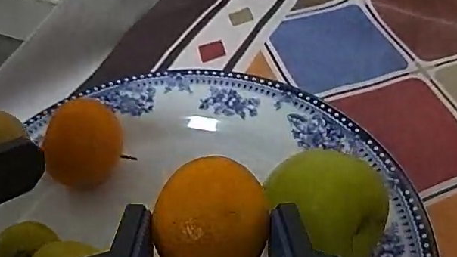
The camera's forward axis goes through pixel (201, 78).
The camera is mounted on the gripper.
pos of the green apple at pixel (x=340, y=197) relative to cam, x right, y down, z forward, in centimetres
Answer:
(4.3, 3.5, 14.6)
